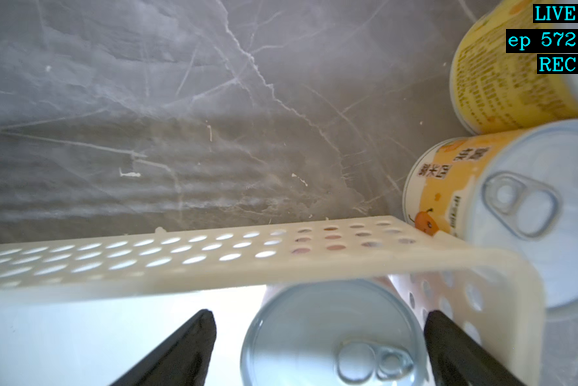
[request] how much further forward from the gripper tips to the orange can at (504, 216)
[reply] 0.5 inches
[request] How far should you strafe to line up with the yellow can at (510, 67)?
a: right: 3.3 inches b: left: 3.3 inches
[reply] a
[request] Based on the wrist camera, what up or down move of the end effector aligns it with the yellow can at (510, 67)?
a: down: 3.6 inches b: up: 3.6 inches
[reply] b
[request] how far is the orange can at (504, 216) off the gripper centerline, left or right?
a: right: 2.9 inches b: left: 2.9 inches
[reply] a
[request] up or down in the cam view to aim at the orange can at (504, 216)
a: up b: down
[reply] a
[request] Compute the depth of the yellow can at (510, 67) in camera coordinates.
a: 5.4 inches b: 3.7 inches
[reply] b
